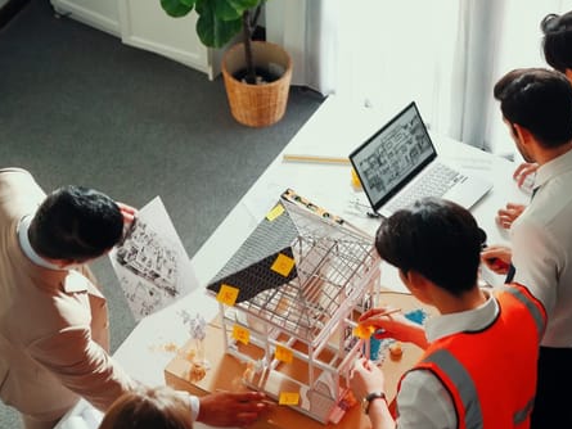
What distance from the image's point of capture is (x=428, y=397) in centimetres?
183

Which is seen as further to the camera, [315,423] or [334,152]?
[334,152]

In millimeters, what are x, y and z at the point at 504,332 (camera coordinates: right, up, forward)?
(456, -246, 1913)

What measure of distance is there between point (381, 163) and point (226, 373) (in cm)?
88

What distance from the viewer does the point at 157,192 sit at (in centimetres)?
414

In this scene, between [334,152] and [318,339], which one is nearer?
[318,339]

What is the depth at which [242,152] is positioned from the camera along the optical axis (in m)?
4.36

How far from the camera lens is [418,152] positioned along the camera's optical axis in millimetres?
3013

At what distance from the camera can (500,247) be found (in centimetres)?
263

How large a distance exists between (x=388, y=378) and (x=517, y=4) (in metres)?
2.04

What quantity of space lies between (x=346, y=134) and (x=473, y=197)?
0.55m

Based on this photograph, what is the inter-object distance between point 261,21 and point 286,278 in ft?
9.88

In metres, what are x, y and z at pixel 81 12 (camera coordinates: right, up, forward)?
(-1.14, 1.13, 5.12)

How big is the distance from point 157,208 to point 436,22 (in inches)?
84.7

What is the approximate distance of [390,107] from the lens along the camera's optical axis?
14.4 feet

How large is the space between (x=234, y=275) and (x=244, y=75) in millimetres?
2540

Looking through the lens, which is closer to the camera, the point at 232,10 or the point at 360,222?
the point at 360,222

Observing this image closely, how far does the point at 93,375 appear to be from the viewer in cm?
222

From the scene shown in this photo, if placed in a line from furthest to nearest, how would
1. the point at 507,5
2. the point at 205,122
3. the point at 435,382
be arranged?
1. the point at 205,122
2. the point at 507,5
3. the point at 435,382

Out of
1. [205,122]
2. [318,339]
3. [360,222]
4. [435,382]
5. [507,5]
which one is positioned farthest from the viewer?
[205,122]

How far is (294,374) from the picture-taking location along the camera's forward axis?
2324 millimetres

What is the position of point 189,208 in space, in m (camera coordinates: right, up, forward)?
(-0.43, 0.03, 4.07)

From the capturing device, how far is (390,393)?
232 cm
